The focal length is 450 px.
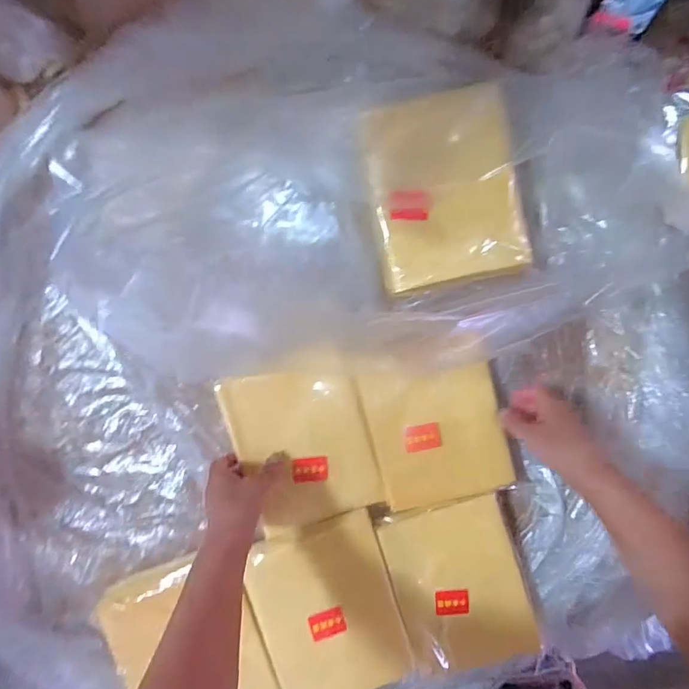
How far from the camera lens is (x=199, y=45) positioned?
54.2 centimetres

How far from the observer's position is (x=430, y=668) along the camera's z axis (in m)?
0.525

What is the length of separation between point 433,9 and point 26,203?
498 mm

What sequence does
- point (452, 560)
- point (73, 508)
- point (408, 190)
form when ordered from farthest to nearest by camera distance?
point (73, 508) → point (452, 560) → point (408, 190)

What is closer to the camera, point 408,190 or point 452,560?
point 408,190

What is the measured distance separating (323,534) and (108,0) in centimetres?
63.4

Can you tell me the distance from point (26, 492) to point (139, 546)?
146 millimetres

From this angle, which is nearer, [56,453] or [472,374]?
[472,374]

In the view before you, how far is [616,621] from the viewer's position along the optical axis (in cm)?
50.3

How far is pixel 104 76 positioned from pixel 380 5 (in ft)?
1.050

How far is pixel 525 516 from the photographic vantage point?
55.4 cm

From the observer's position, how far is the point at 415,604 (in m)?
0.532

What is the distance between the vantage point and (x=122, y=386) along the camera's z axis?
0.591 meters

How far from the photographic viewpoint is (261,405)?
54.9cm

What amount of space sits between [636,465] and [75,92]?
0.790 metres

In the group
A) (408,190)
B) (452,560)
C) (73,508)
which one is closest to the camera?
(408,190)

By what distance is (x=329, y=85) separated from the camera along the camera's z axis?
541mm

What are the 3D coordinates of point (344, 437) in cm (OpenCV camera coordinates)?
(0.4, 11.4, 54.8)

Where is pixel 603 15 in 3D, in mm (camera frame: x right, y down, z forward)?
(286, -360, 469)

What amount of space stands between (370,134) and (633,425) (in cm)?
47.0

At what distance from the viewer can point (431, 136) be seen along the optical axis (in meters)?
0.461

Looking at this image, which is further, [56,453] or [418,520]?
[56,453]

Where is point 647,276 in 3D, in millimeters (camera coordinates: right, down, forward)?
(367, -82, 504)
